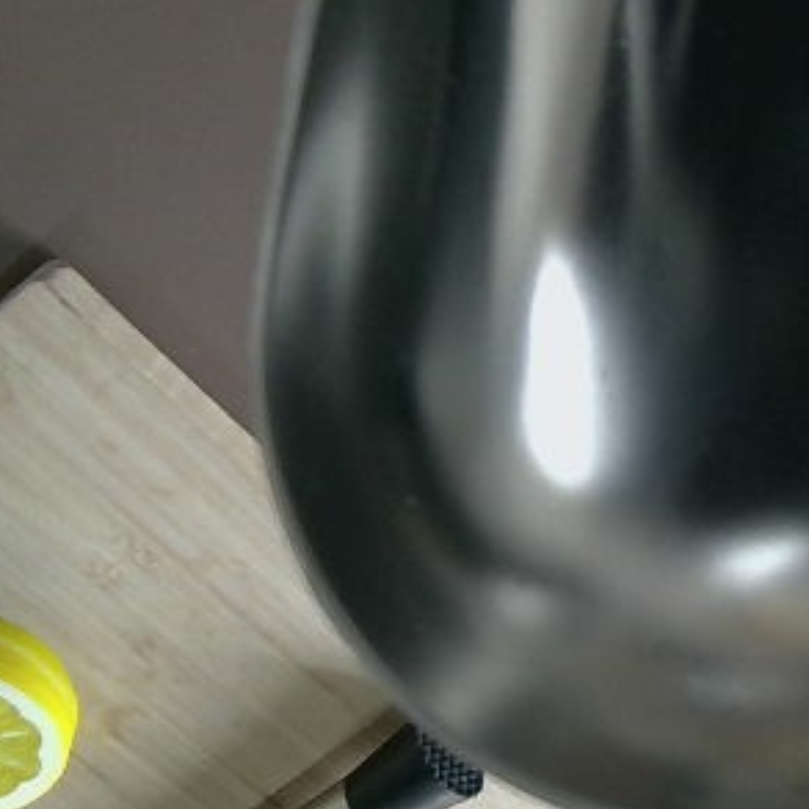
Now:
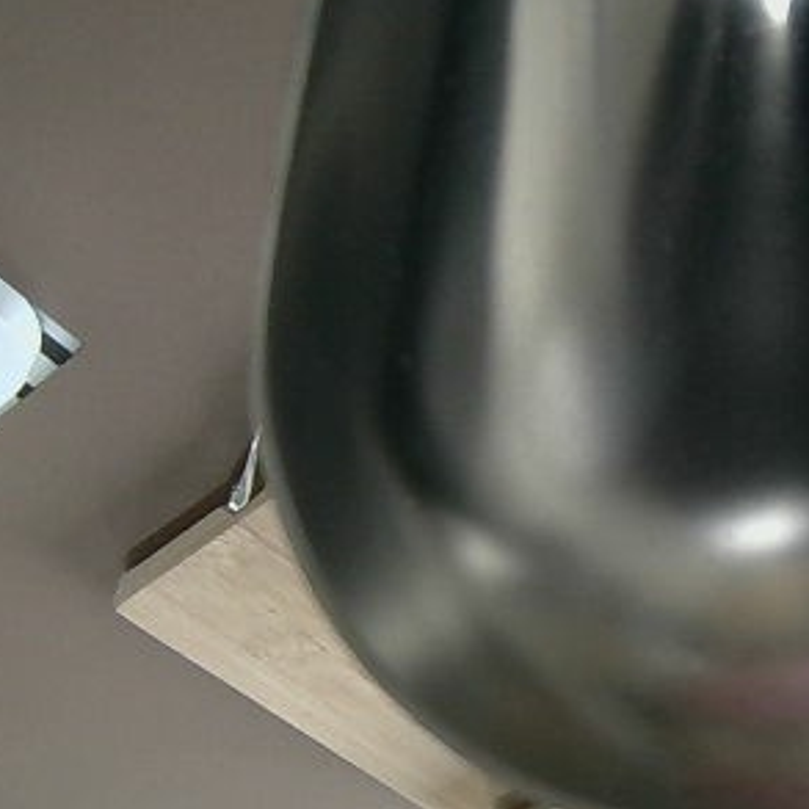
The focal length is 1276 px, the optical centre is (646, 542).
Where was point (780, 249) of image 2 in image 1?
moved
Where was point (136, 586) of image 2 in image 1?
out of view
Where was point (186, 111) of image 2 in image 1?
out of view
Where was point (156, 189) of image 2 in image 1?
out of view
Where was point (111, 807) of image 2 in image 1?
out of view
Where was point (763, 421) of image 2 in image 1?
moved
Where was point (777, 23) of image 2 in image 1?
out of view
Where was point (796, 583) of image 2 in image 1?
moved
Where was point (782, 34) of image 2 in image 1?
out of view
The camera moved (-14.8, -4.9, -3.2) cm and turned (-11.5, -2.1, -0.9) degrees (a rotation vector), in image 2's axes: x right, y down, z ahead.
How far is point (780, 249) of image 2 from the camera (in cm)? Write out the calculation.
Match in image 1: it moved, so can't triangulate
Estimated depth ~ 11.0 cm
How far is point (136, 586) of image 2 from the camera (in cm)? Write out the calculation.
Match in image 1: out of view, so can't triangulate
Estimated depth ~ 43.2 cm
